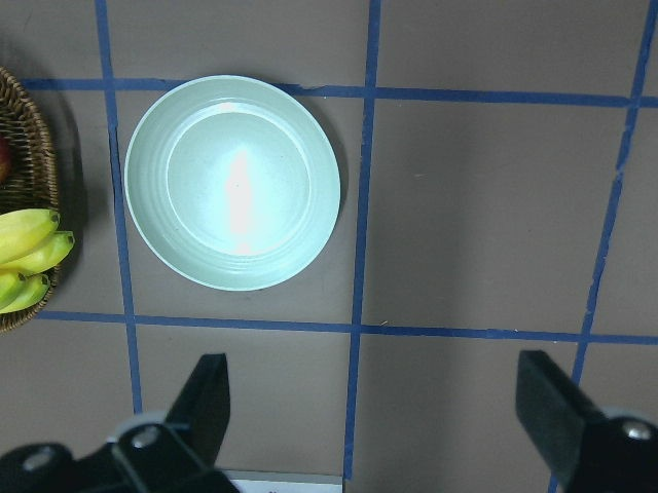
**Sideways and up-down adjustment to point the claw at the plate located at column 231, row 179?
Options: right by 118 mm, down by 38 mm | left by 118 mm, down by 38 mm | right by 118 mm, up by 38 mm | left by 118 mm, up by 38 mm**
left by 118 mm, up by 38 mm

**Tool tip moves 100 mm along its heading. Still short of the plate located at column 231, row 179 afterwards?
Options: Yes | No**
Yes

